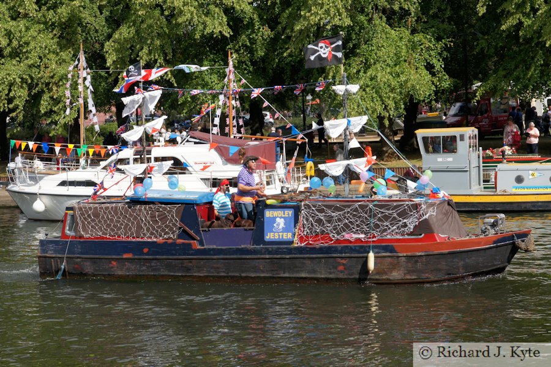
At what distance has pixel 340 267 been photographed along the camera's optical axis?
15055mm

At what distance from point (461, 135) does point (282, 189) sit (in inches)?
266

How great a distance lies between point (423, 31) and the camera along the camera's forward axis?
31.4m

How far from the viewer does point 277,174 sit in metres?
24.6

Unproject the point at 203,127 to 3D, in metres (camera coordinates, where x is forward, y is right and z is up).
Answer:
(42.09, -4.05, 3.14)

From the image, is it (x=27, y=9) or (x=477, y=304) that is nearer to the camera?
(x=477, y=304)

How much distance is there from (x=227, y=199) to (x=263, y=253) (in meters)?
1.53

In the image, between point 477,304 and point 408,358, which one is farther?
point 477,304

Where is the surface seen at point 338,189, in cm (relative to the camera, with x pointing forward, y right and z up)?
(2686, 228, -22)

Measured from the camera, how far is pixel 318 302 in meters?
14.2

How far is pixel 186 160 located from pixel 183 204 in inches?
349

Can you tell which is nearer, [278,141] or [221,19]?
[278,141]

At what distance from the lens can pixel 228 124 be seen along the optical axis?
3033 centimetres

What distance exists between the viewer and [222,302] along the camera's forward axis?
14.5m

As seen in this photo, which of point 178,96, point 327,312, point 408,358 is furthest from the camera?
point 178,96

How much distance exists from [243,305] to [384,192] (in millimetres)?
3776

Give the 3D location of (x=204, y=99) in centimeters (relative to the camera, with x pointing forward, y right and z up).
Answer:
(2984, -283, 335)

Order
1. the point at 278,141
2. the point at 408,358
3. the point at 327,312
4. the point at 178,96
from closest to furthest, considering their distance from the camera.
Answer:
the point at 408,358, the point at 327,312, the point at 278,141, the point at 178,96

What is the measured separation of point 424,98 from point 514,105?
13908mm

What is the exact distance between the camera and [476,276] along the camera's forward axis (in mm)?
15133

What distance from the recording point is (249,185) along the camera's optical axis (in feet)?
51.6

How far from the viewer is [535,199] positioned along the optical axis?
79.1ft

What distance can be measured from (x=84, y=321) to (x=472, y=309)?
23.1 ft
